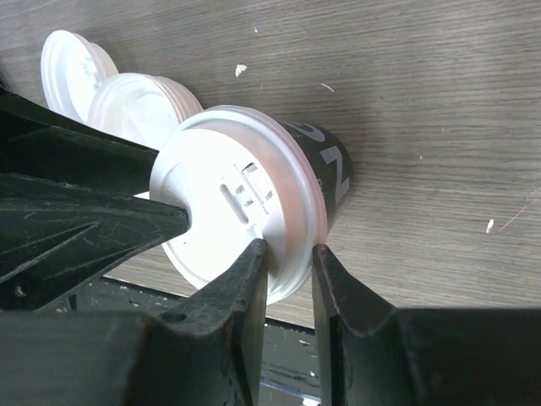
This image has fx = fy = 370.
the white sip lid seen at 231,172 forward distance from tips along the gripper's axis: 2.2 centimetres
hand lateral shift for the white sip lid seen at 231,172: left by 2.3 centimetres
